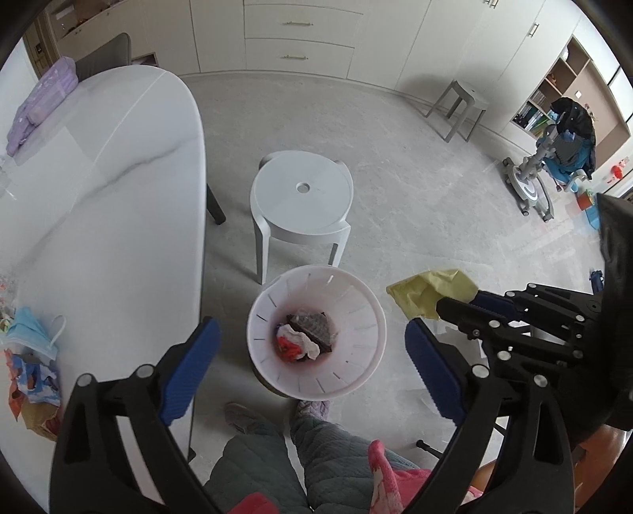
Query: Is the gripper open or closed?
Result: The gripper is open.
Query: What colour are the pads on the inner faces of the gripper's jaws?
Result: Dark blue
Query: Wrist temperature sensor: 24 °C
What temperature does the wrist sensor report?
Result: 24 °C
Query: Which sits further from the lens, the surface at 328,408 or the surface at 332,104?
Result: the surface at 332,104
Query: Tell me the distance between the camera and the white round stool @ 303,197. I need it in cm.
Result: roughly 62.1 centimeters
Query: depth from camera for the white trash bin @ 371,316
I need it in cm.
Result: roughly 46.5 centimeters
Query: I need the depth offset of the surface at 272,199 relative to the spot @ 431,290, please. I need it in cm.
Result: roughly 45.3 centimeters
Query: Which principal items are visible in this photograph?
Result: Table, stools, basket, cabinets, stroller-like object, gripper, yellow cloth-like item, person's legs
